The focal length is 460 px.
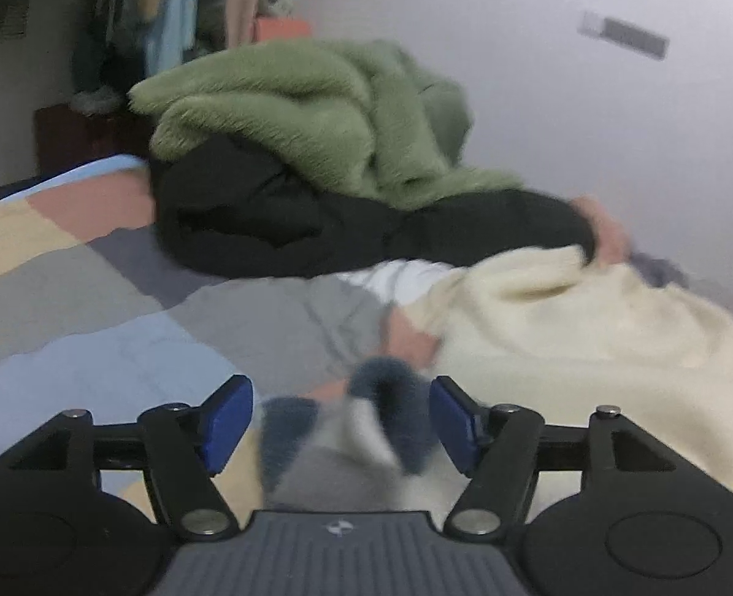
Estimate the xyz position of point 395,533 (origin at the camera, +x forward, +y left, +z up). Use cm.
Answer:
(6.0, -0.4, -3.3)

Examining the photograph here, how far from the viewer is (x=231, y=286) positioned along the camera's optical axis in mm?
461

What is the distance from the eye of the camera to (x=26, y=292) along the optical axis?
1.245ft

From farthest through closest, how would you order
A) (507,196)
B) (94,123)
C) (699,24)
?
(94,123) > (699,24) > (507,196)

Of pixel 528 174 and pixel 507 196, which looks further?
pixel 528 174

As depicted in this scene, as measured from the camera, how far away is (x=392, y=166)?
0.59 m

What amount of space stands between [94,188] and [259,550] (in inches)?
27.37

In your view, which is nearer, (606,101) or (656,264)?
(656,264)

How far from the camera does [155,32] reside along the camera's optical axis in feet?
3.78

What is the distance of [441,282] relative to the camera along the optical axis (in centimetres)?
52.4

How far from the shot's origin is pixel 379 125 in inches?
24.36

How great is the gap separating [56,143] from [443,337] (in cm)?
199.7

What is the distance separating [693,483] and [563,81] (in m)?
1.77

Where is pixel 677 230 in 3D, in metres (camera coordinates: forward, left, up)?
(1.476, -1.187, 0.247)

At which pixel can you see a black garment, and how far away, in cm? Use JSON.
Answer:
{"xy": [281, 218], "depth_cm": 49.4}

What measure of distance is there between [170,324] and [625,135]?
65.41 inches

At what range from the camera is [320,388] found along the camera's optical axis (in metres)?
0.38

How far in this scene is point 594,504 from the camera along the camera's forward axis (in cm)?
6.2
